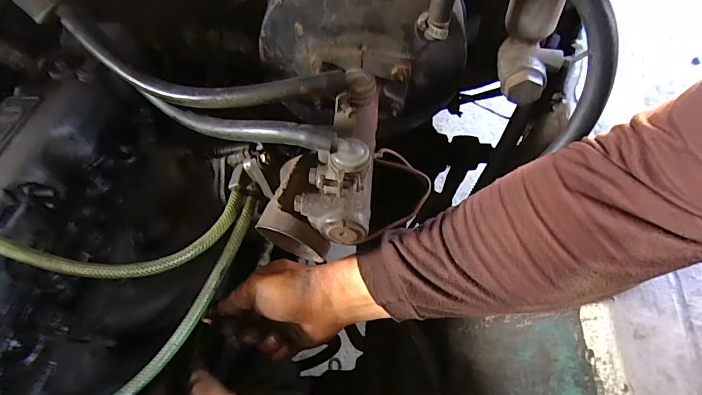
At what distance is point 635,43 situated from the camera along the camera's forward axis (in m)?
1.748

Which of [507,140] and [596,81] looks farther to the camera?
[507,140]

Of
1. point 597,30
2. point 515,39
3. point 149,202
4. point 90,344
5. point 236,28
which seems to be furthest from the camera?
point 236,28

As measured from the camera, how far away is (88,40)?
0.360m

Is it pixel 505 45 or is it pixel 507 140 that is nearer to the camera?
pixel 505 45

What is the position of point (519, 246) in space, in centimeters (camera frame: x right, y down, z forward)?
(12.0, 3.5, 28.8)

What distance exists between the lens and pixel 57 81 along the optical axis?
1.368 feet

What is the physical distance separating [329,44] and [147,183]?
24.4cm

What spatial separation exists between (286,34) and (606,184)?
11.76 inches

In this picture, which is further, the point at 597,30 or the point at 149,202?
the point at 149,202

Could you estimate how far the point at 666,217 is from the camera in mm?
248

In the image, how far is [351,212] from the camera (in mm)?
304

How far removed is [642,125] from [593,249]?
0.086 m

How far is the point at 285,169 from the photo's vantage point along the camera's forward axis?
364 mm

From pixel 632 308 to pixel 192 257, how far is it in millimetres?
349

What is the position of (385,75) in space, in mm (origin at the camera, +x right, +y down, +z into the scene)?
(33, -117, 388)

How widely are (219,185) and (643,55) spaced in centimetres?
195.8

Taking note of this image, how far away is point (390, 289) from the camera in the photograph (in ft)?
1.096

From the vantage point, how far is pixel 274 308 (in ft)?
1.163

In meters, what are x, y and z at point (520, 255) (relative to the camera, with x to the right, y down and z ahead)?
(0.121, 0.041, 0.288)

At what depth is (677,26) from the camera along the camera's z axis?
1.731 m

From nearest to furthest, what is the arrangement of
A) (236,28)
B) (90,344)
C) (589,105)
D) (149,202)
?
(589,105), (90,344), (149,202), (236,28)

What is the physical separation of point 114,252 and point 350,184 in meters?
0.251
